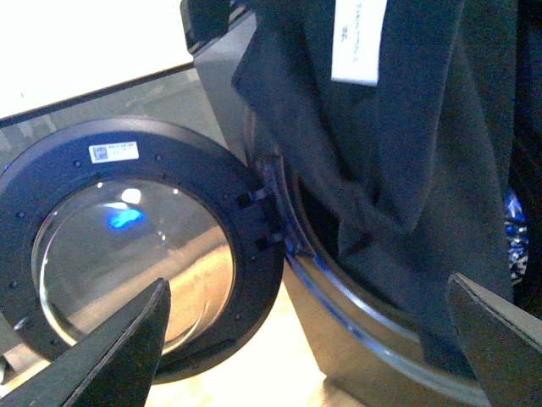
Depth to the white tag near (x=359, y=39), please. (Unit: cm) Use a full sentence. The white tag near (x=359, y=39) appears at a camera distance of 16.4 cm.
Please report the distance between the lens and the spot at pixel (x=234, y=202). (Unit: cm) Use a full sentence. Measured from the camera, the spot at pixel (x=234, y=202) is 54.8 cm away.
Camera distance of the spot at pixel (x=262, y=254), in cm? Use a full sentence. Measured from the camera, the spot at pixel (x=262, y=254) is 58.6 cm away.
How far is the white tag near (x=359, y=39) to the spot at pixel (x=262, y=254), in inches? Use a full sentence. From the white tag near (x=359, y=39) to the spot at pixel (x=262, y=254) it is 18.0 in.
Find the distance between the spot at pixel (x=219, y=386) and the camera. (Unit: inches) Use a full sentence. Seen from the camera, the spot at pixel (x=219, y=386) lies at a depth of 33.8 in.
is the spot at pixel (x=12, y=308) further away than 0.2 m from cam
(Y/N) Y.
